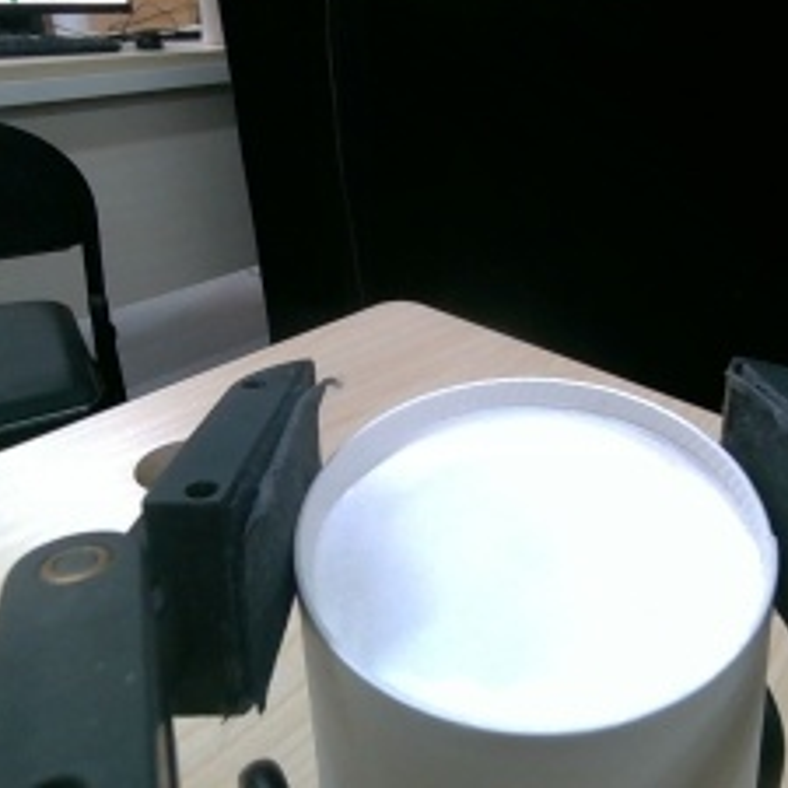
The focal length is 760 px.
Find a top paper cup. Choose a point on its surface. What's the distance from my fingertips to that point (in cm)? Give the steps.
Where the fingertips would meet: at (514, 418), depth ≈ 11.4 cm
Top paper cup: at (537, 572), depth ≈ 8.2 cm
Ahead = object depth - fingertip depth = 8.2 - 11.4 = -3.2 cm
Right of the fingertips ≈ 0.0 cm
Down from the fingertips ≈ 1.5 cm
Straight-line distance = √(ahead² + right² + down²) = √((-3.2)² + 0.0² + 1.5²) = 3.5 cm
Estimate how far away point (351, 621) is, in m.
0.079
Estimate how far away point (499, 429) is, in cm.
10.1
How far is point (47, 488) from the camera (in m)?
0.392
